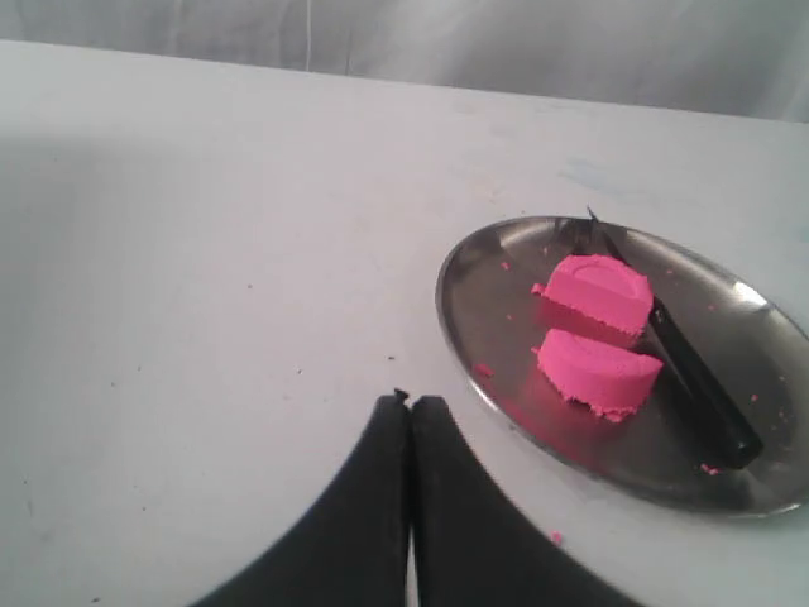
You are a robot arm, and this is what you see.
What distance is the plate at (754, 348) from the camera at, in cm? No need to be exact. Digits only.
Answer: 43
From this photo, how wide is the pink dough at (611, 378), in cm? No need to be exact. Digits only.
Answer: 4
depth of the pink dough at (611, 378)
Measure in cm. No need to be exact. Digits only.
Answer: 34
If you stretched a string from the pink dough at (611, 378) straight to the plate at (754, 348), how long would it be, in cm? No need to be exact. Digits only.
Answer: 15
